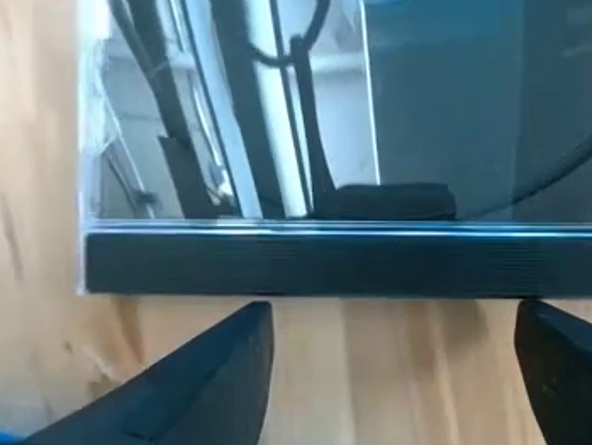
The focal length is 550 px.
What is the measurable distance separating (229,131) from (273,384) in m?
0.054

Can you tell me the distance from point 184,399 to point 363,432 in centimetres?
6.0

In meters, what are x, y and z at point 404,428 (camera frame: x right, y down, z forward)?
(0.023, 0.044, 0.115)

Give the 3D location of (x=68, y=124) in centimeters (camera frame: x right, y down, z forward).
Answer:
(-5.0, -2.1, 12.6)

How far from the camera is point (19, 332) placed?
12.7cm

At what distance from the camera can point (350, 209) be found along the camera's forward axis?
0.110m

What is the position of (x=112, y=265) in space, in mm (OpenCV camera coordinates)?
(-36, 9, 112)

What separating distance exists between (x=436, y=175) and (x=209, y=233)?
47 mm

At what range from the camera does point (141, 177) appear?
0.115 metres

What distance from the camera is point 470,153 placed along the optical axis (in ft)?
0.355

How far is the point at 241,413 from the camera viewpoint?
0.086 meters

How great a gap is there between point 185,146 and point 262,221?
22 millimetres

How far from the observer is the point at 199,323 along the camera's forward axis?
121mm

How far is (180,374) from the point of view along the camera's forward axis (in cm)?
7.6

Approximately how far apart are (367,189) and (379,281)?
0.019 m

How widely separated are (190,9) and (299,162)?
3.9 cm

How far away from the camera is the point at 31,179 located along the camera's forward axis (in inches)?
5.01

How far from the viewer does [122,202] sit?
115mm
